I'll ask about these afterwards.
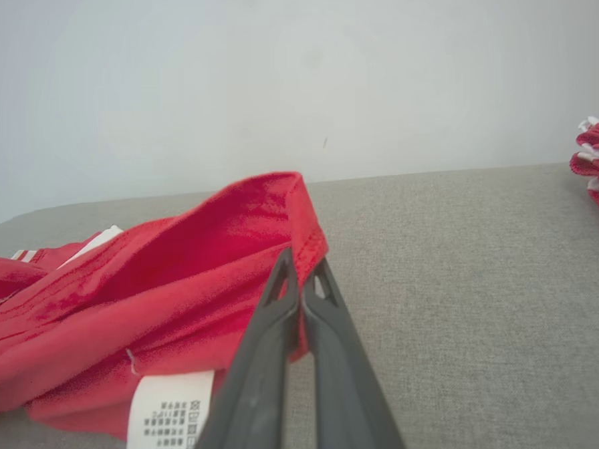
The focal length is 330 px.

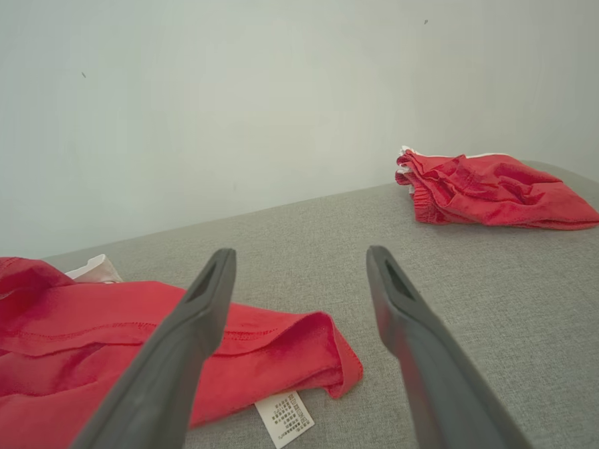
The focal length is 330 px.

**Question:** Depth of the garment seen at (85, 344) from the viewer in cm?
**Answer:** The garment seen at (85, 344) is at a depth of 22.2 cm.

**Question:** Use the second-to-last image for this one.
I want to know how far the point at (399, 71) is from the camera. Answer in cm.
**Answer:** The point at (399, 71) is at a depth of 46.5 cm.

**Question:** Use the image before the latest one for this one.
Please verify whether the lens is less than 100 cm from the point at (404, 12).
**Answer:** Yes.

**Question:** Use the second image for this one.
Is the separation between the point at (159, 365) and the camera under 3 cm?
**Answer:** No.

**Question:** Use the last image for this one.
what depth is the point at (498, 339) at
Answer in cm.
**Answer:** The point at (498, 339) lies at roughly 20.4 cm from the camera.

